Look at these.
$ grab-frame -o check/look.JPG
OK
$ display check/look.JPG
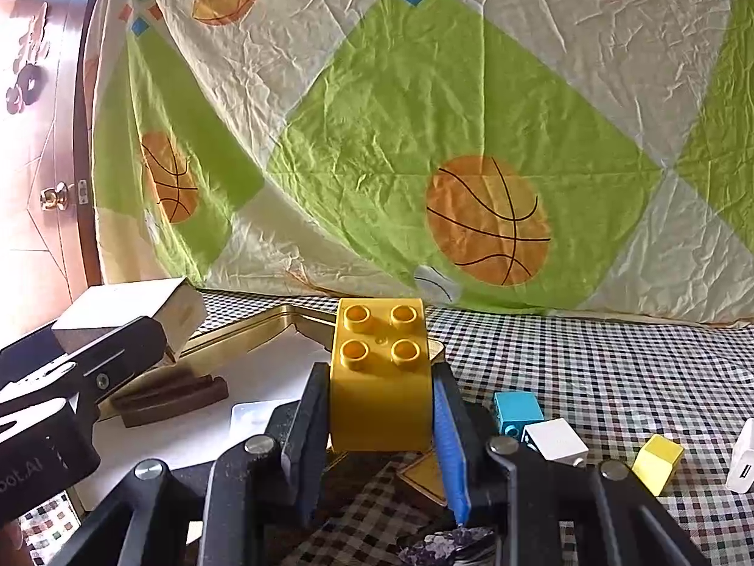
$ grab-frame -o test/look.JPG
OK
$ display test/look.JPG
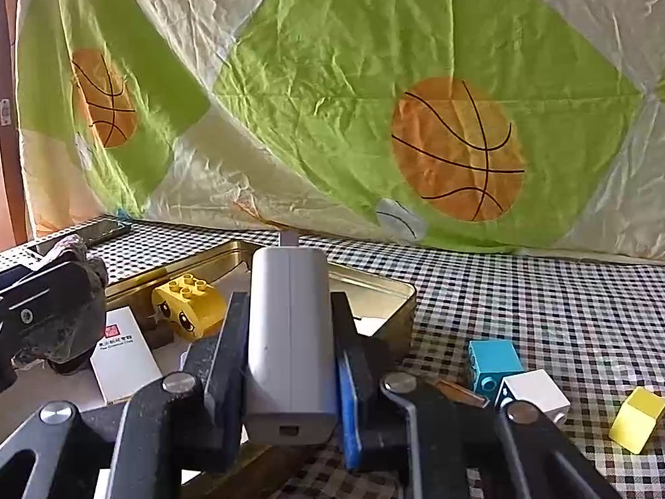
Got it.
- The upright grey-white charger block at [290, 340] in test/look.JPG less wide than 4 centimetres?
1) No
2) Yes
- 2
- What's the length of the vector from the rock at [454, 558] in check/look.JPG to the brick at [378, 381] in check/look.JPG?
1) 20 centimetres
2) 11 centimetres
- 2
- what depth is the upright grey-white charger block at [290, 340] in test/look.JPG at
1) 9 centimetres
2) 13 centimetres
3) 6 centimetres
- 1
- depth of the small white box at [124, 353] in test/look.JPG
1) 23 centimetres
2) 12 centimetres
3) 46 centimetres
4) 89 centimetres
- 1
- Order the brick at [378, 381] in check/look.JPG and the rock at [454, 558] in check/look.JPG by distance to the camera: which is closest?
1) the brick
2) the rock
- 1
